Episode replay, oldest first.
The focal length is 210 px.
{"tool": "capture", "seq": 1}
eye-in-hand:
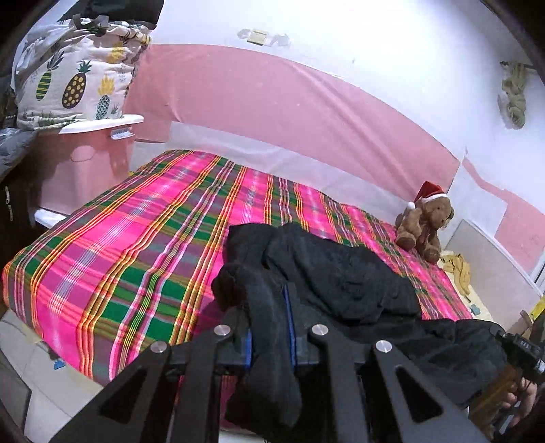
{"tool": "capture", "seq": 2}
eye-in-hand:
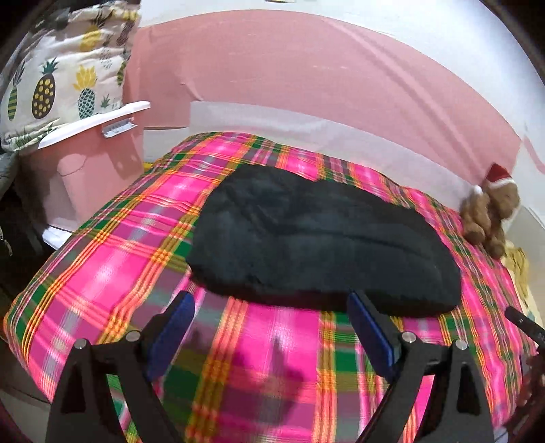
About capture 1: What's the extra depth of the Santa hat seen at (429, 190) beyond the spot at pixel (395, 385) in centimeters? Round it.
84 cm.
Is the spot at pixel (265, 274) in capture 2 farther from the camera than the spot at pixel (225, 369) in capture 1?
Yep.
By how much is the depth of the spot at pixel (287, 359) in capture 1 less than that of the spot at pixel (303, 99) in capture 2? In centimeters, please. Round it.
61 cm.
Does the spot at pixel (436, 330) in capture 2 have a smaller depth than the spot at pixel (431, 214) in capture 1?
Yep.
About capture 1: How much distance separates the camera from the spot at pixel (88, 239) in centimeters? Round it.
30 cm.
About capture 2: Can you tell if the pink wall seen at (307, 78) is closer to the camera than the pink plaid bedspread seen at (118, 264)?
Nope.
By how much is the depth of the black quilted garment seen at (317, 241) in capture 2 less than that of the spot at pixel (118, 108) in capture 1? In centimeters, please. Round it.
21 cm.
